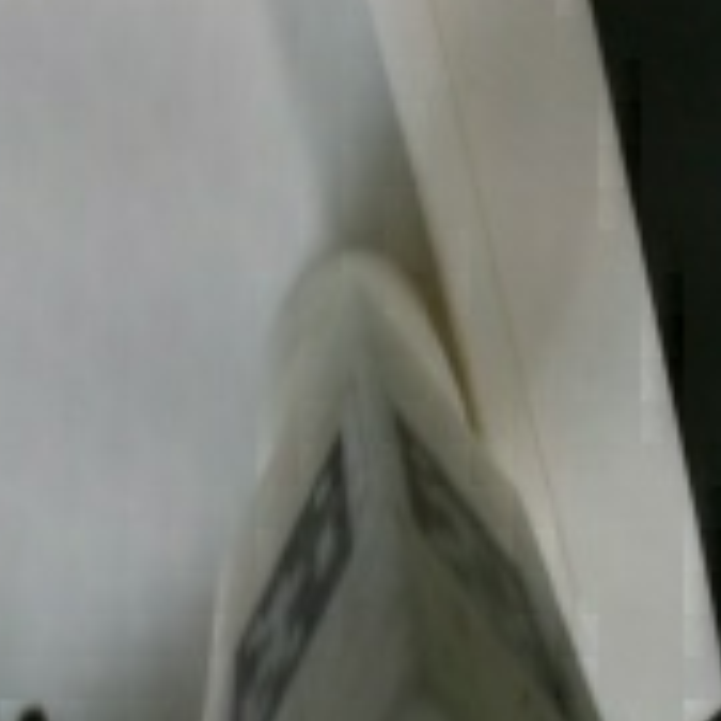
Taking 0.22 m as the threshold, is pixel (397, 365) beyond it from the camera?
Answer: no
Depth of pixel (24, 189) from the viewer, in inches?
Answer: 5.6 in, roughly.
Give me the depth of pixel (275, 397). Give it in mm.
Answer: Estimated at 144 mm.
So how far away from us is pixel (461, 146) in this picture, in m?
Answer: It's about 0.124 m away.
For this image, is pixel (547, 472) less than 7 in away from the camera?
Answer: yes
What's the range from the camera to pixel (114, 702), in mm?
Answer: It's roughly 158 mm from the lens.
